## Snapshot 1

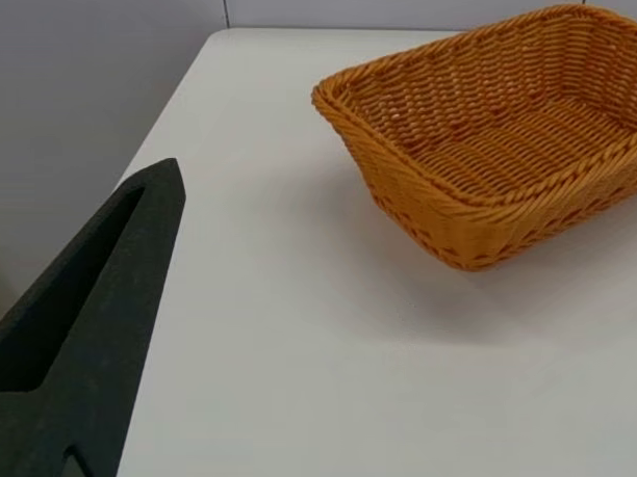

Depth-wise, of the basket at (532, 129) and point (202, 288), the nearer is point (202, 288).
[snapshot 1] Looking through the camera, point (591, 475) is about 0.336m away.
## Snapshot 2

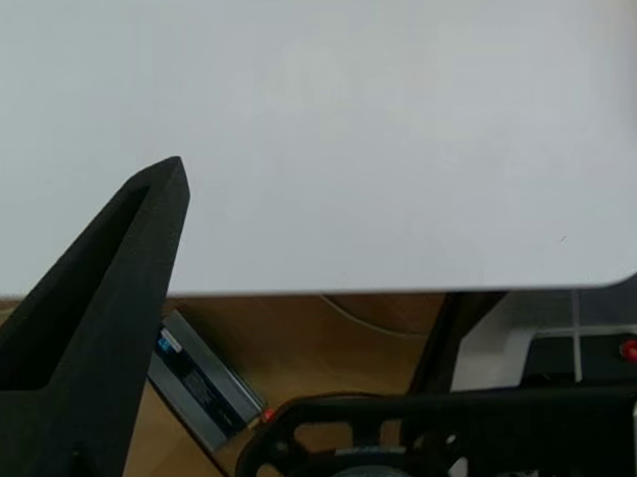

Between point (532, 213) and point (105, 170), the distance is 0.253m.
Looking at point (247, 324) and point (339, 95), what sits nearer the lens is point (339, 95).
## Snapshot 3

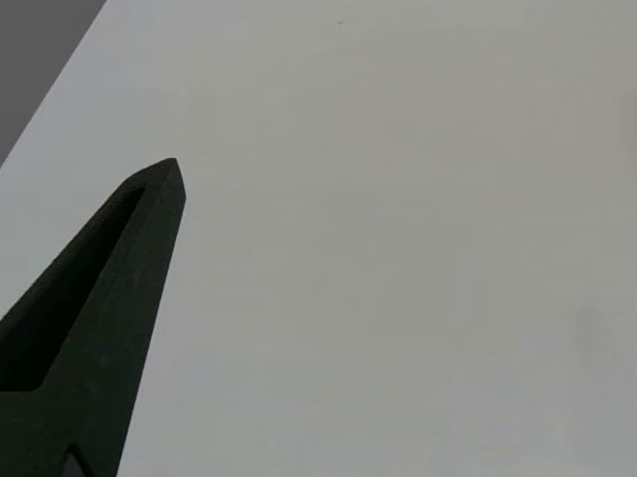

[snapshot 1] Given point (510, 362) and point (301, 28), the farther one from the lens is point (301, 28).
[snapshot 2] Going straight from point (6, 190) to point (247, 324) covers 0.663m.
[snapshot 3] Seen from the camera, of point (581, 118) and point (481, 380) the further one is point (581, 118).
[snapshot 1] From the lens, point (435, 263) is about 0.460m away.
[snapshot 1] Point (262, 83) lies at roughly 0.661m from the camera.
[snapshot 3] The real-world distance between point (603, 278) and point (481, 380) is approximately 0.093m.
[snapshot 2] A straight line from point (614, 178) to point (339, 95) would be 0.172m long.
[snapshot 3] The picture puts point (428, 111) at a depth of 0.444m.
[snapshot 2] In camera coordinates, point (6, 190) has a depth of 0.410m.
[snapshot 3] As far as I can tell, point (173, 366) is 0.331m from the camera.
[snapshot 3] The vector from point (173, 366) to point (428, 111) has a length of 0.233m.
